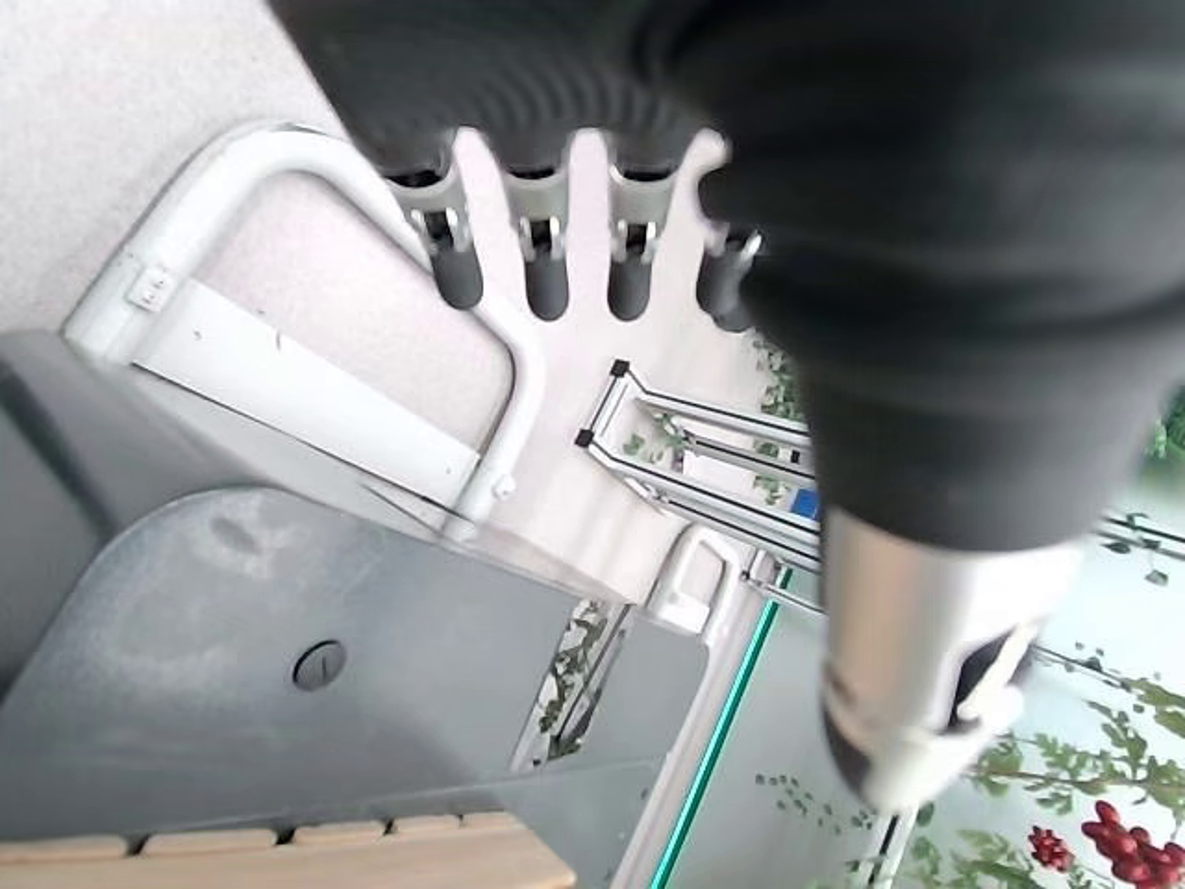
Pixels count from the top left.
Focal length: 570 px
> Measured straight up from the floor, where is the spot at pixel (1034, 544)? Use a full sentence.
Relative to the floor, the height of the spot at pixel (1034, 544) is 0.651 metres.
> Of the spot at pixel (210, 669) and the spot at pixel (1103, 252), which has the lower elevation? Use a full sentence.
Of the spot at pixel (210, 669) and the spot at pixel (1103, 252), the spot at pixel (210, 669) is lower.
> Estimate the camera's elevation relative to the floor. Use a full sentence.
The camera is 0.645 metres above the floor.
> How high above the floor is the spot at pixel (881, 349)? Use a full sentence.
Measured up from the floor, the spot at pixel (881, 349) is at 0.634 metres.
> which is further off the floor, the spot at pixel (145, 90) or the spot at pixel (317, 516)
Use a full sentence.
The one that's higher is the spot at pixel (317, 516).
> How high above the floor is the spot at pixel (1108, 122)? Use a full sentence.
Measured up from the floor, the spot at pixel (1108, 122) is at 0.646 metres.
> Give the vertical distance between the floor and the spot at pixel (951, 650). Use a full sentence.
Relative to the floor, the height of the spot at pixel (951, 650) is 0.647 metres.
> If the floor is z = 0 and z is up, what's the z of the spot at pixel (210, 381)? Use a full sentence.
Measured up from the floor, the spot at pixel (210, 381) is at 0.000 metres.
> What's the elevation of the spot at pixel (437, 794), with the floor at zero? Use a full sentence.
The spot at pixel (437, 794) is 0.422 metres above the floor.
